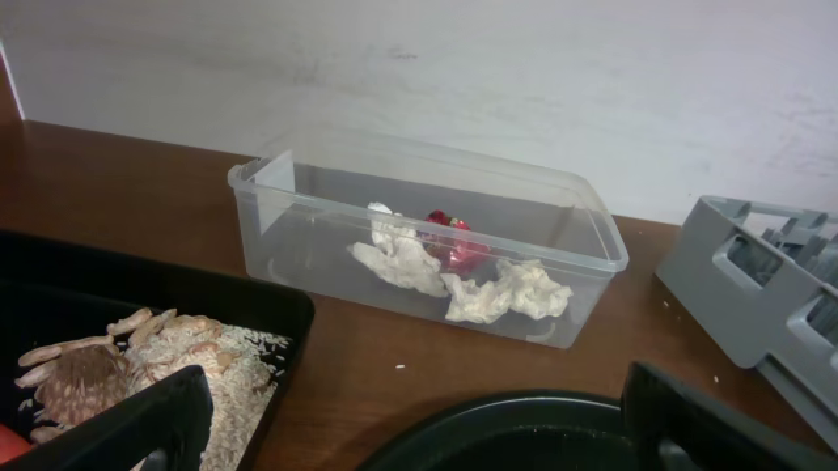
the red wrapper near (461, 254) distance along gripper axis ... 0.20 metres.
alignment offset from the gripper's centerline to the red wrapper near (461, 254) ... Right: 0.03 metres and down: 0.08 metres.
